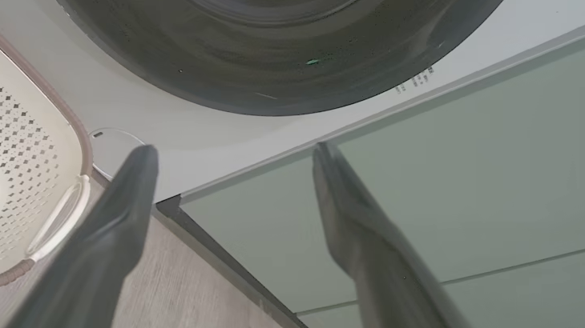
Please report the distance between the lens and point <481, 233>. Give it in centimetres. 71.9cm.
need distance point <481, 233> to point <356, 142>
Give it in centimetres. 30.5cm.
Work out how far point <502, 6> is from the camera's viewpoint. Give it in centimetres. 42.8cm.
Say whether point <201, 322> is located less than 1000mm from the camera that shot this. Yes.
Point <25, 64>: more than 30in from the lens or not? No.
